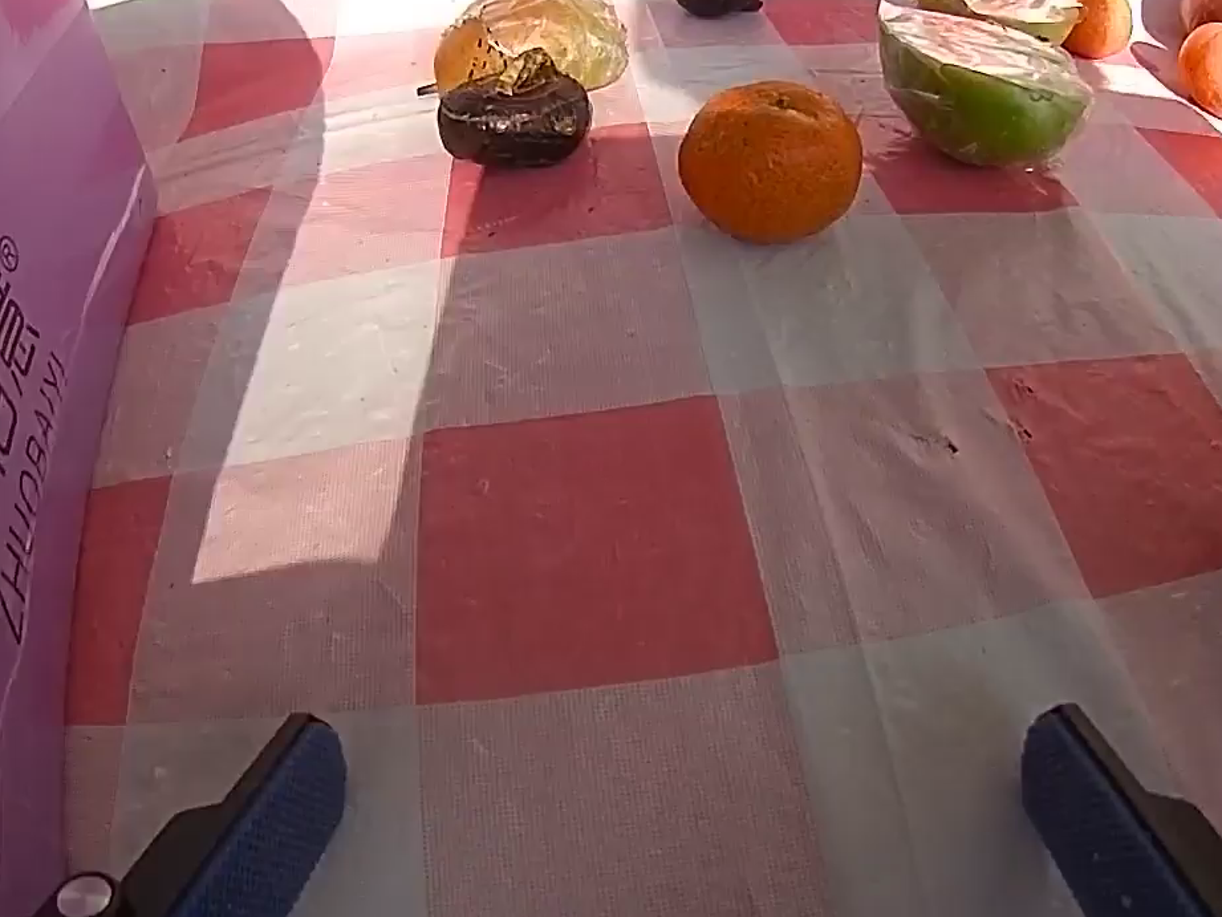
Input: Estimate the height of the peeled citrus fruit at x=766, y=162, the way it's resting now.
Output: 3.3 centimetres
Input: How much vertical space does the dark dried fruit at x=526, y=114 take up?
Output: 2.4 centimetres
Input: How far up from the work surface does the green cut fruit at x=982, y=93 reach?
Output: 3.4 centimetres
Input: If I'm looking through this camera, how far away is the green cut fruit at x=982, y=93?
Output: 18.0 centimetres
